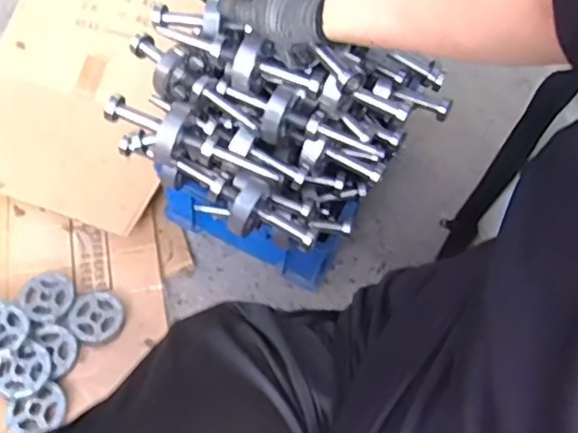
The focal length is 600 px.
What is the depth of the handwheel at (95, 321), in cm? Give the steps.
Opposite edges: (64, 320), (124, 320)
True size ≈ 8.9 cm
Size in pixels = 124 − 64 = 60 px
Depth = focal length × true size ÷ size in pixels = 600 × 8.9 ÷ 60 = 89.0 cm
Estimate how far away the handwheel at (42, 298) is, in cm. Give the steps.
Opposite edges: (17, 298), (74, 298)
True size ≈ 8.7 cm
Size in pixels = 74 − 17 = 57 px
Depth = focal length × true size ÷ size in pixels = 600 × 8.7 ÷ 57 = 91.6 cm
